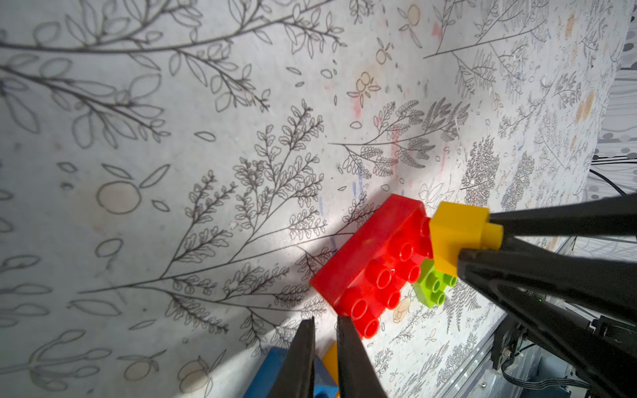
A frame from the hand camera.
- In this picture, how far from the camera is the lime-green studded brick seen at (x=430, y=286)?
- About 14.6 cm from the camera.
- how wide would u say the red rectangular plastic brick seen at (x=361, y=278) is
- About 3.3 cm across.
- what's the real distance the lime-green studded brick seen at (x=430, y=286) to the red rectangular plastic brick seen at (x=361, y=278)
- The distance is about 7.5 cm.
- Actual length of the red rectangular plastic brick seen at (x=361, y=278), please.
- I'd guess 6.0 cm.
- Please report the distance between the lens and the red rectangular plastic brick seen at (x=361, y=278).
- About 9.7 cm.
